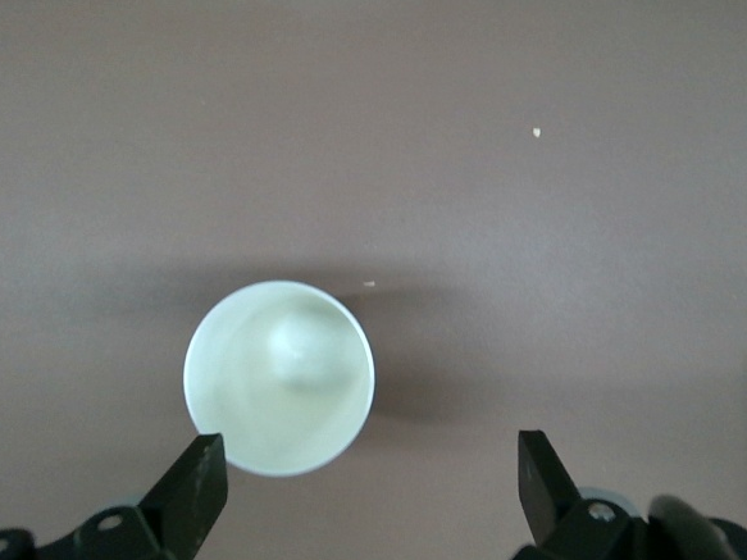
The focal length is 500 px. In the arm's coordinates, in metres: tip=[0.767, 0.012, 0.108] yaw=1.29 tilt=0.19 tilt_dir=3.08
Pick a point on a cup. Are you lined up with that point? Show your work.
Cup: at (279, 372)
Where the gripper would land: (391, 380)
Gap right in the image ≈ -0.059 m
Gap up in the image ≈ 0.006 m
Image right, in the arm's axes = (cos(yaw), sin(yaw)) = (cos(1.29), sin(1.29)) = (0.277, 0.961)
Image up, in the arm's axes = (-sin(yaw), cos(yaw)) = (-0.961, 0.277)
Move = gap right · image right + gap up · image up = -0.059 · (0.277, 0.961) + 0.006 · (-0.961, 0.277) = (-0.022, -0.055) m
Target = tip + move = (0.767, 0.012) + (-0.022, -0.055) = (0.745, -0.043) m
Length of the move = √((-0.022)² + (-0.055)²) = 0.059 m
Lined up (within 0.02 m)? 0.059 ≥ 0.02, so no
